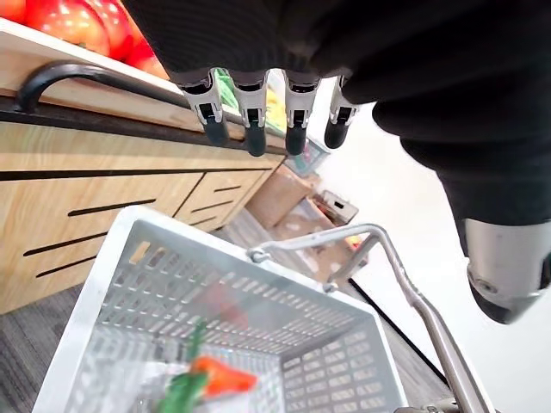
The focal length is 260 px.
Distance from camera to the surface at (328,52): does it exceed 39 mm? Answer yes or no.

yes

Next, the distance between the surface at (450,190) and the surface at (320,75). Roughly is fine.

55 mm

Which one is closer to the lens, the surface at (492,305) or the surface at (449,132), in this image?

the surface at (449,132)

